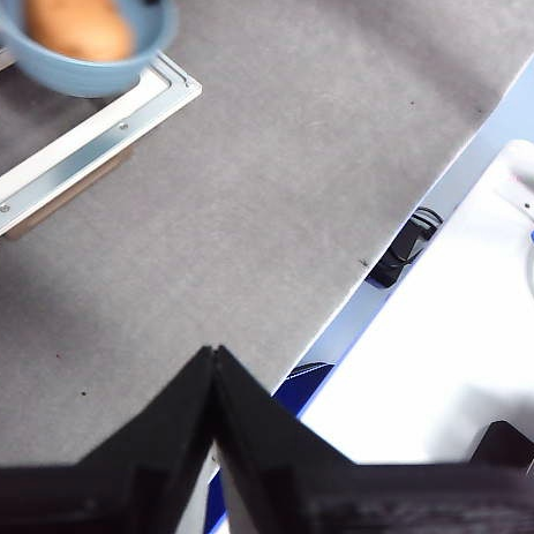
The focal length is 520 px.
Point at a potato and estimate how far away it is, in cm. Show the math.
Location: (77, 19)
Opposite edges: (25, 21), (125, 21)
Size in pixels = 125 - 25 = 100 px
Actual size ≈ 6.5 cm
Distance from the camera = focal length * actual size / size in pixels = 520 * 6.5 / 100 = 33.8 cm
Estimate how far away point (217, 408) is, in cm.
11.2
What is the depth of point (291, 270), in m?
0.474
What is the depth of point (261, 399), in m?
0.100
